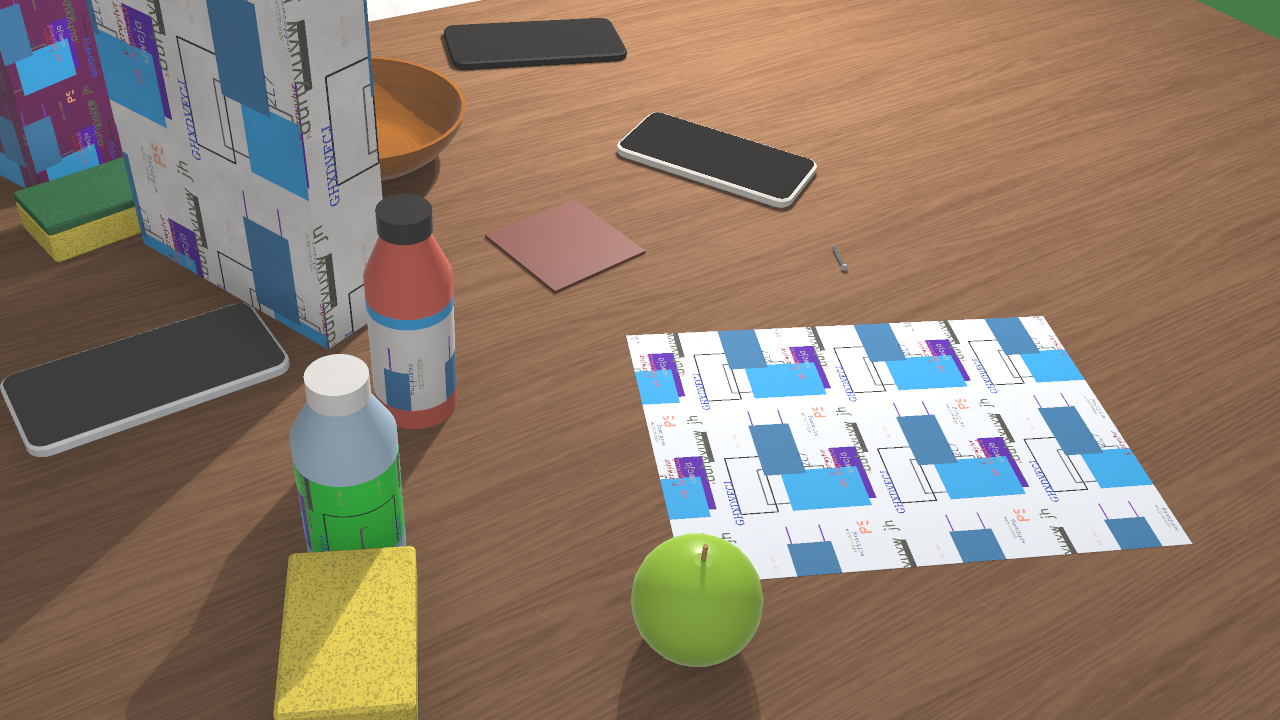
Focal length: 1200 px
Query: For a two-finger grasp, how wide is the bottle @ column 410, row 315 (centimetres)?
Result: 4.7 centimetres
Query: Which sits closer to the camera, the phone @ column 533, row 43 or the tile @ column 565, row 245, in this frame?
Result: The tile
